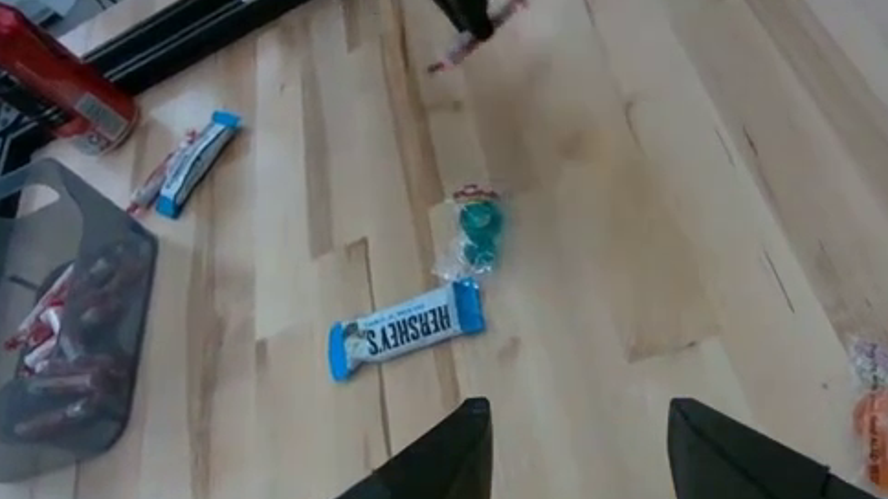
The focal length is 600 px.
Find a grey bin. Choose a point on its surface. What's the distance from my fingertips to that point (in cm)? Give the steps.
Where the fingertips would meet: pixel (583, 423), depth ≈ 11.0 cm
Grey bin: pixel (22, 424), depth ≈ 33.9 cm
Ahead = object depth - fingertip depth = 33.9 - 11.0 = 22.9 cm
Right of the fingertips ≈ -30.1 cm
Down from the fingertips ≈ 4.2 cm
Total distance = √(ahead² + right² + down²) = √(22.9² + (-30.1)² + 4.2²) = 38.1 cm
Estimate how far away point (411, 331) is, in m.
0.33
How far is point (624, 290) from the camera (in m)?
0.30
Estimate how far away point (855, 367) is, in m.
0.25
